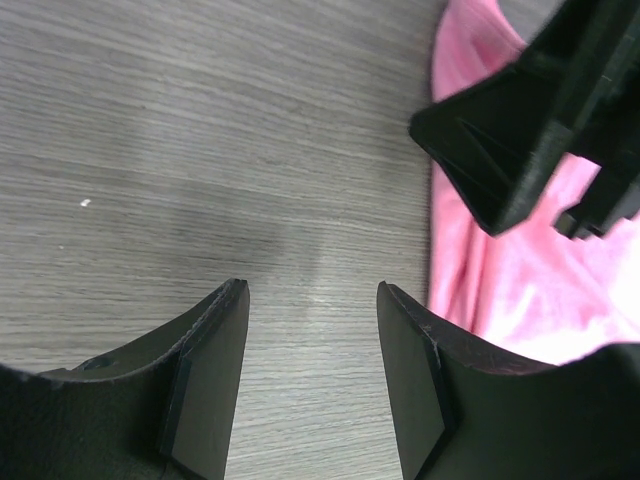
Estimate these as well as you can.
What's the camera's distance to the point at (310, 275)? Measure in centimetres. 19.5 cm
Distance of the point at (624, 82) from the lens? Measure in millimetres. 116 mm
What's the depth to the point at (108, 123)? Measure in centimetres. 14.8 cm
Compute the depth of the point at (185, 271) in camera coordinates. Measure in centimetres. 16.8 cm
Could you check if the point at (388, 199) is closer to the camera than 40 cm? yes
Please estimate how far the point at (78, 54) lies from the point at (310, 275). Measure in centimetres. 13.0 cm
